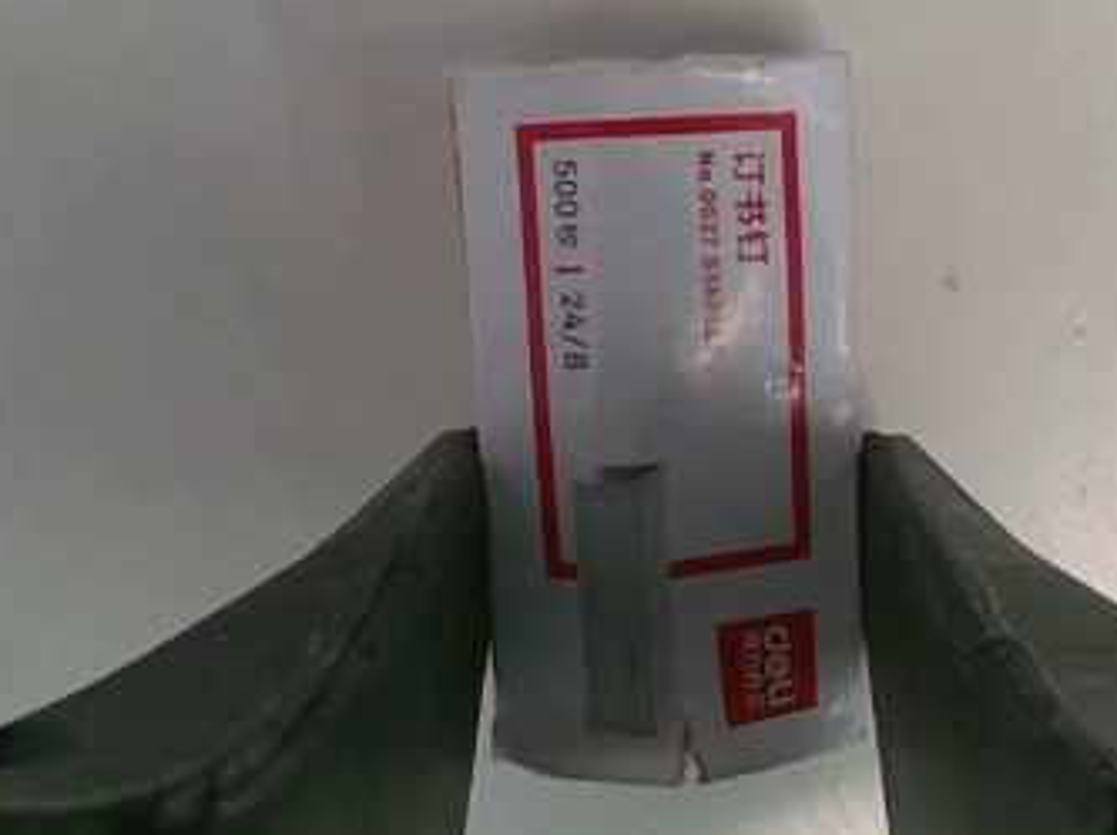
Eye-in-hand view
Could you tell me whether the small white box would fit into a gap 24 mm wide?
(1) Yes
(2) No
(2) No
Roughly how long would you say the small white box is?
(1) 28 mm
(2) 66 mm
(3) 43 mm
(2) 66 mm
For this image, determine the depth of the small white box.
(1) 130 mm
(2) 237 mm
(1) 130 mm
